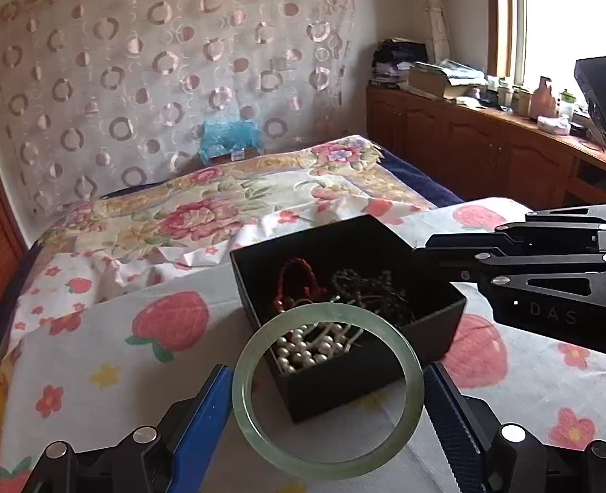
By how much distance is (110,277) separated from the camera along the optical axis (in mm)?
754

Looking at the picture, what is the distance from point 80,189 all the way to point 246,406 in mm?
2161

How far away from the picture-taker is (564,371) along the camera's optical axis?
0.619ft

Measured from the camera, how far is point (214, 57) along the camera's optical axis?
1705mm

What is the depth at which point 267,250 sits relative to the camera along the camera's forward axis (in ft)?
0.871

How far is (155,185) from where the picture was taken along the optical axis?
1.315 meters

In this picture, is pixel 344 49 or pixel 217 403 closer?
pixel 217 403

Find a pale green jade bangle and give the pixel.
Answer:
(244,390)

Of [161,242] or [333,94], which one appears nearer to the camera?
[161,242]

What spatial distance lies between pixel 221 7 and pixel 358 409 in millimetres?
2100

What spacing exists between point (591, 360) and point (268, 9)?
2.160 m

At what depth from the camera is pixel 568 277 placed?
94 millimetres

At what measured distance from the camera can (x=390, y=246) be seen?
268 millimetres

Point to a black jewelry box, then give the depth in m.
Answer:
[340,385], 0.182 m

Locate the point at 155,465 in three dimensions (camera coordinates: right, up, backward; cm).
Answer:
(-3.6, -5.0, -6.0)

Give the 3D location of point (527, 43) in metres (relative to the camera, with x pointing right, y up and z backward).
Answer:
(1.295, 1.289, -1.378)

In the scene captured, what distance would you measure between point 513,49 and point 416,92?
0.716 meters

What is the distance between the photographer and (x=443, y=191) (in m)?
1.092

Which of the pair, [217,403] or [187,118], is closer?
[217,403]
